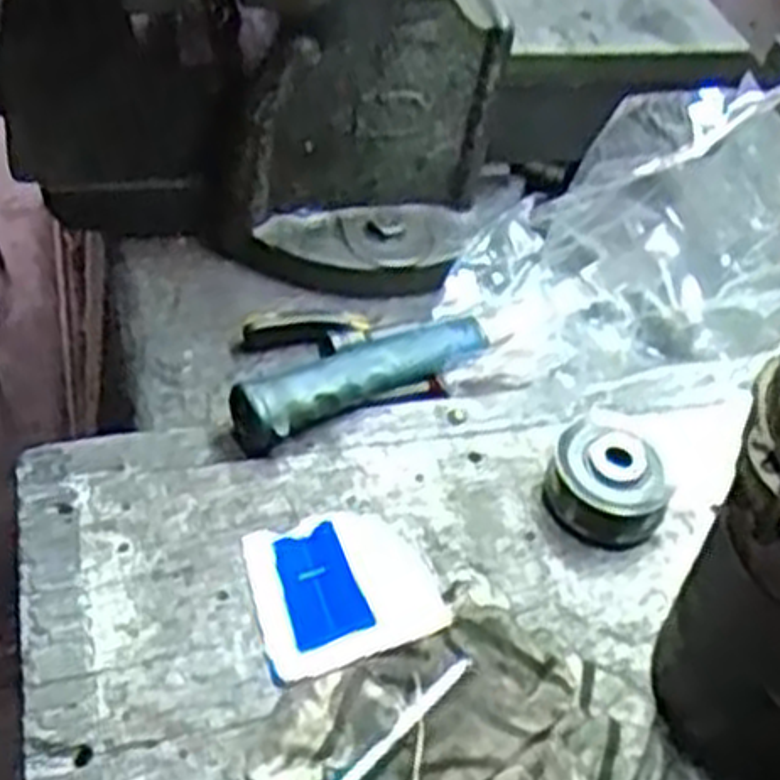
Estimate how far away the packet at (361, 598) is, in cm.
63.3
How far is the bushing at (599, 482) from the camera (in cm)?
68.9
